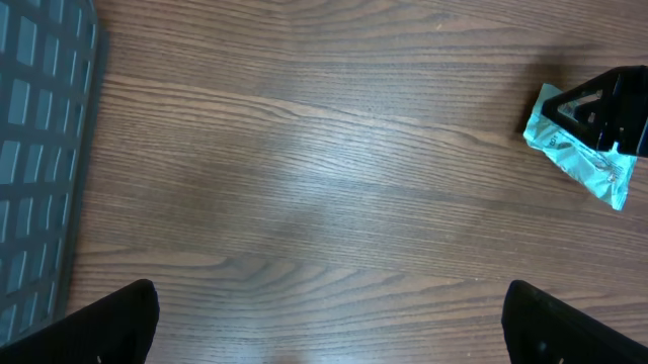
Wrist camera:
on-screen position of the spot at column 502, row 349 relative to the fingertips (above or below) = below
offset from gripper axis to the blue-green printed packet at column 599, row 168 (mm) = 277 right; 59 down
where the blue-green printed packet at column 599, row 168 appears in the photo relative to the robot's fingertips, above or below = above
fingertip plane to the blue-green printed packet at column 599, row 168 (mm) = 231
